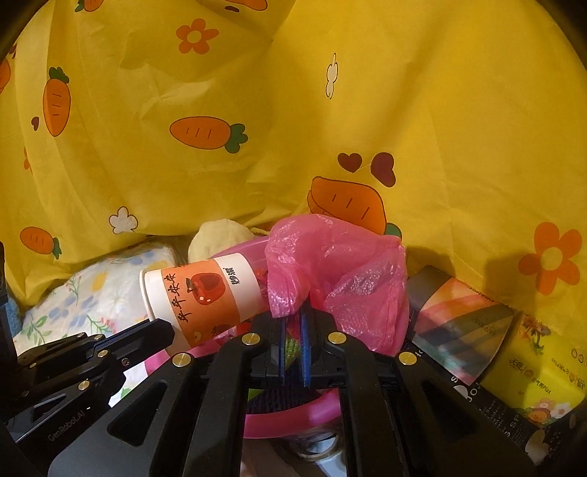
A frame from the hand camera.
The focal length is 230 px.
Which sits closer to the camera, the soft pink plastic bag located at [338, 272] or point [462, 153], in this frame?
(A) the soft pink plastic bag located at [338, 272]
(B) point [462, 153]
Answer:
(A)
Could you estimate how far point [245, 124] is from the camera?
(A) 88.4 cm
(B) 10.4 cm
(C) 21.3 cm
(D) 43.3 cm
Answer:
(D)
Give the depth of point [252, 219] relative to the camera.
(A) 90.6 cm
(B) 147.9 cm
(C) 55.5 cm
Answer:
(C)
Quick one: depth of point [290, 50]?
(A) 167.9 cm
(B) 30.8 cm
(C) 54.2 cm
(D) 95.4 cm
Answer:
(B)
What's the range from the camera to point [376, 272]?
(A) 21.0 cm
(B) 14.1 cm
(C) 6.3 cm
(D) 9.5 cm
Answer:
(B)
